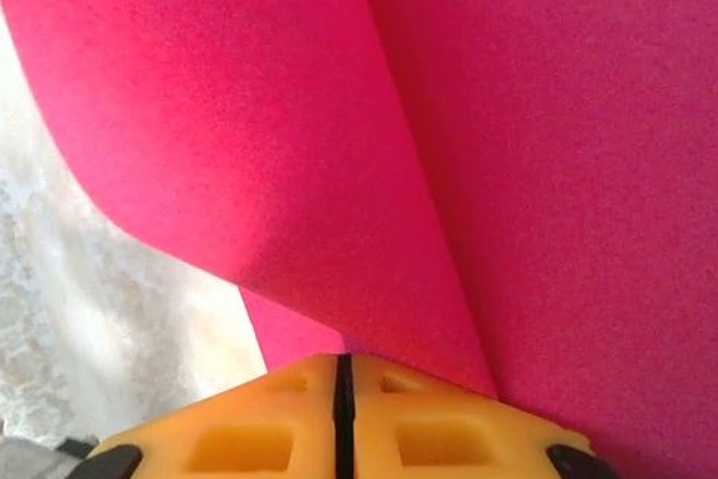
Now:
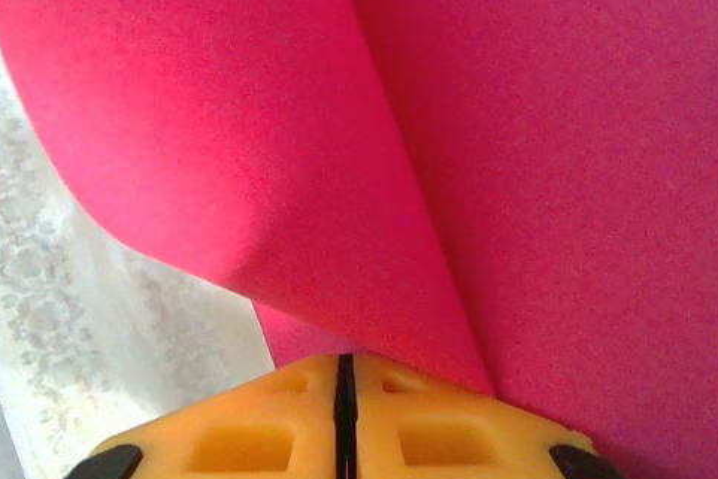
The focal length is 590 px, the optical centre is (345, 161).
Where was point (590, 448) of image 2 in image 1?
on the gripper
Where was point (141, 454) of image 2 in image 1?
on the gripper
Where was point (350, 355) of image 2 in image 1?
on the gripper
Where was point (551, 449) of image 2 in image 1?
on the gripper
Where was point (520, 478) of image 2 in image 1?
on the gripper
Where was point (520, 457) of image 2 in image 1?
on the gripper
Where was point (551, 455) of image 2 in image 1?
on the gripper
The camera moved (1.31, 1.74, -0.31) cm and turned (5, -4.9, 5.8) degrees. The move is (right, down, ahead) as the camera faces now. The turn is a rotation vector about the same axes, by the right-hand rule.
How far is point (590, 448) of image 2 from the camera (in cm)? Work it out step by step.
Match in image 1: it moves with the camera, so can't triangulate
Depth ≈ 6.3 cm
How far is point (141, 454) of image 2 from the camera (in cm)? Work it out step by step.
Match in image 1: it moves with the camera, so can't triangulate
Depth ≈ 6.2 cm
